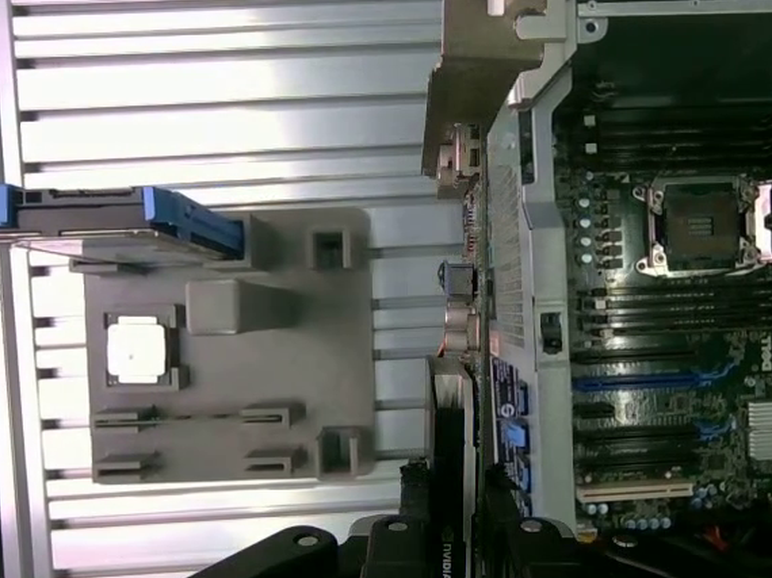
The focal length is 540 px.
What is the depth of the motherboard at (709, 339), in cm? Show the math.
Physical span ≈ 30.3 cm
Endpoints: (709, 110), (709, 509)
Span in the image = 509 - 110 = 399 px
Depth = focal length × physical span / span in the image = 540 × 30.3 / 399 = 41.0 cm
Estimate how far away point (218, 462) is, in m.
0.409
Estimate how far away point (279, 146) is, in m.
0.416
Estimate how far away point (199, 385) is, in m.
0.411
